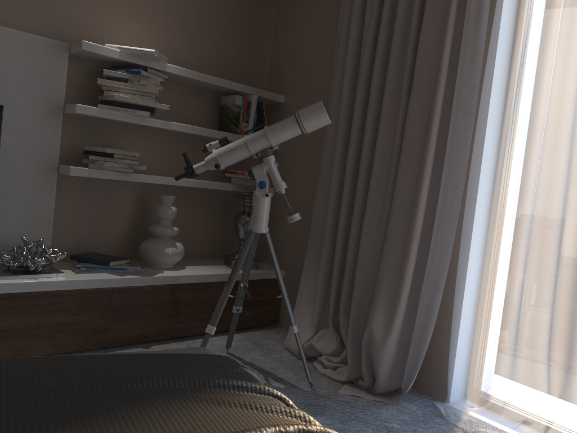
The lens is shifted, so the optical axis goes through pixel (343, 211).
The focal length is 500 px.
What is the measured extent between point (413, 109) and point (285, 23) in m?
1.55

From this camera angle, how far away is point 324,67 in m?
3.22

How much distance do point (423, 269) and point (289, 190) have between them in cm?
128

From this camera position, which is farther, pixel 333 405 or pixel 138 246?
pixel 138 246

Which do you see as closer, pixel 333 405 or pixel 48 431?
pixel 48 431

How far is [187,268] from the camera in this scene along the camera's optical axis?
3081 mm

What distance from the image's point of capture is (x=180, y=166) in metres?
3.25

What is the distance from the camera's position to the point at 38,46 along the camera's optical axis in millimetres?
2574

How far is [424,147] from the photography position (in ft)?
7.88

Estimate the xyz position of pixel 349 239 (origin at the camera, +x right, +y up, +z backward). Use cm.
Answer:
(4, -15, -270)

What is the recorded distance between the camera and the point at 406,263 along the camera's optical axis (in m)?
2.37

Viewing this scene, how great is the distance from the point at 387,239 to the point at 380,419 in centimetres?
83

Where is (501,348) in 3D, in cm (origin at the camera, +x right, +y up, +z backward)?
(72, -62, -226)

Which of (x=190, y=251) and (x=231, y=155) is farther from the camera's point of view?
(x=190, y=251)

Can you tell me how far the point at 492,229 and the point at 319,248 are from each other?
1102 millimetres

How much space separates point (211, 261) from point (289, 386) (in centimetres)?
128

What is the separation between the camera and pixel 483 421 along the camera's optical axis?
225 cm

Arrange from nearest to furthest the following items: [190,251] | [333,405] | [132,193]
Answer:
[333,405]
[132,193]
[190,251]

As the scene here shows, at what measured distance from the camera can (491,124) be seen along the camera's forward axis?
2.30 metres

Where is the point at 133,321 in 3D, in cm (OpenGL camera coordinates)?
(-114, -60, -269)

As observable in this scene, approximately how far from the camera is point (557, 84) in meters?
2.07

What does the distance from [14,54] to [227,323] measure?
1.87 m

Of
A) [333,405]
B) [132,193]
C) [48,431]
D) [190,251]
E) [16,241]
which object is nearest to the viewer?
[48,431]
